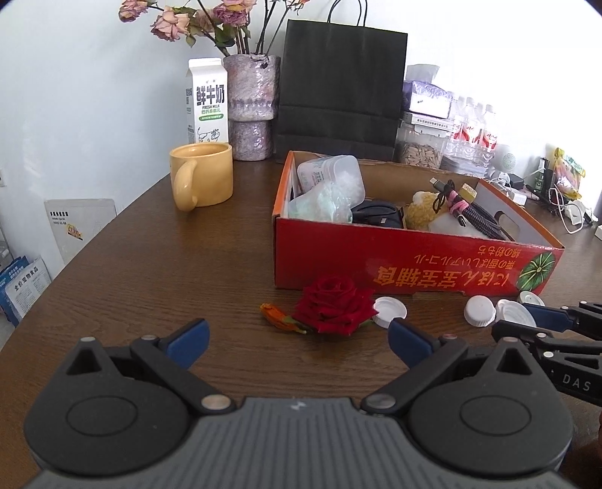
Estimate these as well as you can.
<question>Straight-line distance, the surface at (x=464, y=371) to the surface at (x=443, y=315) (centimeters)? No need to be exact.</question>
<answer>17</answer>
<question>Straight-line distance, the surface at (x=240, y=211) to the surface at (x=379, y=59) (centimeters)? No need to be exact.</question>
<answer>42</answer>
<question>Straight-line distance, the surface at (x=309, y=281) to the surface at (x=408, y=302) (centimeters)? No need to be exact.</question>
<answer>9</answer>
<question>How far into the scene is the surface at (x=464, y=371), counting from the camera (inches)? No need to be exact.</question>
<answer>3</answer>
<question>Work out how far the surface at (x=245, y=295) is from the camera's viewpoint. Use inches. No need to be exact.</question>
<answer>9</answer>
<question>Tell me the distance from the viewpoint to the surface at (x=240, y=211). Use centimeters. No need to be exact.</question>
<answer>37</answer>
